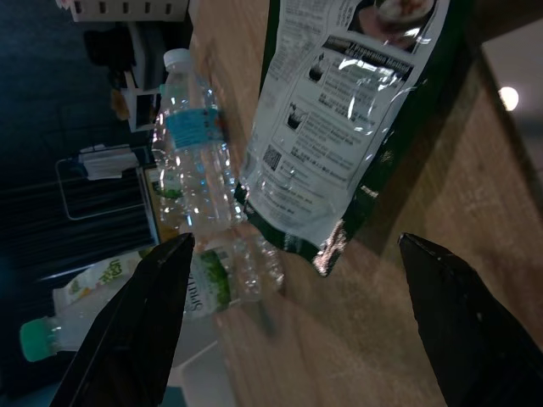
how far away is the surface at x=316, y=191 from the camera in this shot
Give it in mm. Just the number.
180
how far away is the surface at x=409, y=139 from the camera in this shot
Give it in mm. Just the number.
143
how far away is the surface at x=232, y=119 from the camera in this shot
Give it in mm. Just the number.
350
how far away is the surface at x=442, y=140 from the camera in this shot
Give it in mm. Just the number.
145
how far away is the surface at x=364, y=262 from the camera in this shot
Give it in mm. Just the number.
210
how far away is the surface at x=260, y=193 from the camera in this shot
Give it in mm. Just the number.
207
